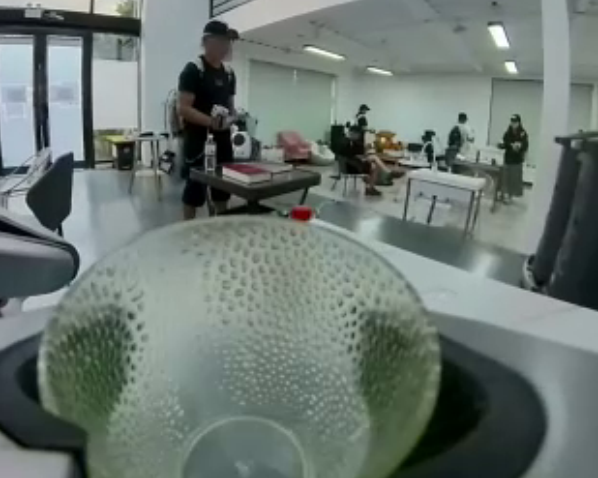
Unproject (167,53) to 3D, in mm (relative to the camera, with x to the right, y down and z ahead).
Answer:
(-2427, -3462, 4367)

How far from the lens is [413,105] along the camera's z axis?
20.522 ft

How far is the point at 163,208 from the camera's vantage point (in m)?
3.162

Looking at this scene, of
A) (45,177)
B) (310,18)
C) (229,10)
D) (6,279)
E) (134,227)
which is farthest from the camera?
(229,10)

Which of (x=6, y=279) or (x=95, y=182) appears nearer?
(x=6, y=279)

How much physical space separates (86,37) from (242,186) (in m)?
4.841

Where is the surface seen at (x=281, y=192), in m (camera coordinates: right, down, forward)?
(-0.092, -0.254, 1.604)

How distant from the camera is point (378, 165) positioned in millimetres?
4833

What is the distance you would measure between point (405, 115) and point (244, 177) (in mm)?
6206

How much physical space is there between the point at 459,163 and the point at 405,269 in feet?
14.917

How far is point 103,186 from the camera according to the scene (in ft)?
11.815

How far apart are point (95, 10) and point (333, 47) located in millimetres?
4555

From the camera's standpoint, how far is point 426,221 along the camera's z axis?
3.146 meters

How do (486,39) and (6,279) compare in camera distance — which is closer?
(6,279)

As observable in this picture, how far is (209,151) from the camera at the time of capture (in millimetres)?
1692

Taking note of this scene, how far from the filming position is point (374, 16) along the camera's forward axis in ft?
10.785

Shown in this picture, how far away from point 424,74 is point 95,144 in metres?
7.121

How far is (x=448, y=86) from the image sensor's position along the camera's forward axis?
560.2 cm

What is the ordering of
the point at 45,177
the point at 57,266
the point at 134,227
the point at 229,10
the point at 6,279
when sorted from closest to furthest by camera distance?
1. the point at 6,279
2. the point at 57,266
3. the point at 45,177
4. the point at 134,227
5. the point at 229,10

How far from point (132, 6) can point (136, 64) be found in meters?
1.138

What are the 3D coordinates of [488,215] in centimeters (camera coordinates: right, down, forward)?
(262.8, -21.2, 386.0)

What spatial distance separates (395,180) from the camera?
5704 mm
